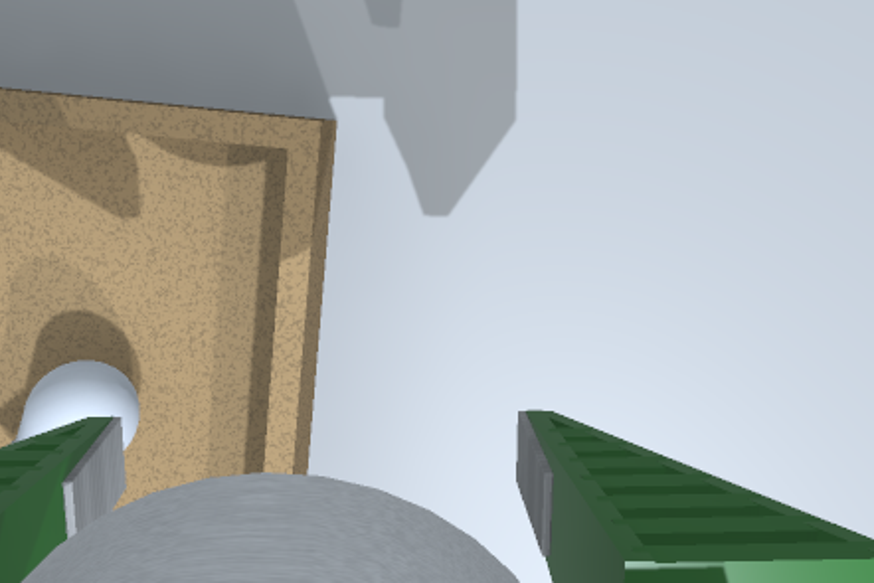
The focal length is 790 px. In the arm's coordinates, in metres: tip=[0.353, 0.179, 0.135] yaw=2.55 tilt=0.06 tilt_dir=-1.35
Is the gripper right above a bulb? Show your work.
Bulb: at (80, 400)
Where the gripper would land: (351, 341)
Offset right in the picture ~ -0.059 m
Offset up in the picture ~ -0.006 m
Picture right, in the arm's axes = (cos(yaw), sin(yaw)) = (cos(2.55), sin(2.55)) = (-0.830, 0.558)
Picture up, in the arm's axes = (-sin(yaw), cos(yaw)) = (-0.558, -0.830)
Move = offset right * picture right + offset up * picture up = -0.059 * (-0.830, 0.558) + (-0.006) * (-0.558, -0.830) = (0.052, -0.028) m
New position = tip + move = (0.353, 0.179) + (0.052, -0.028) = (0.405, 0.151) m
Length of the move = sqrt(0.052**2 + (-0.028)**2) = 0.059 m
Lined up (within 0.02 m)? 0.059 >= 0.02, so no
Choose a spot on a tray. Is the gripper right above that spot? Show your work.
Tray: at (34, 277)
Where the gripper would land: (351, 341)
Offset right in the picture ~ -0.079 m
Offset up in the picture ~ 0.017 m
Picture right, in the arm's axes = (cos(yaw), sin(yaw)) = (cos(2.55), sin(2.55)) = (-0.830, 0.558)
Picture up, in the arm's axes = (-sin(yaw), cos(yaw)) = (-0.558, -0.830)
Move = offset right * picture right + offset up * picture up = -0.079 * (-0.830, 0.558) + 0.017 * (-0.558, -0.830) = (0.056, -0.058) m
New position = tip + move = (0.353, 0.179) + (0.056, -0.058) = (0.409, 0.121) m
Length of the move = sqrt(0.056**2 + (-0.058)**2) = 0.081 m
Lined up (within 0.02 m)? 0.081 >= 0.02, so no
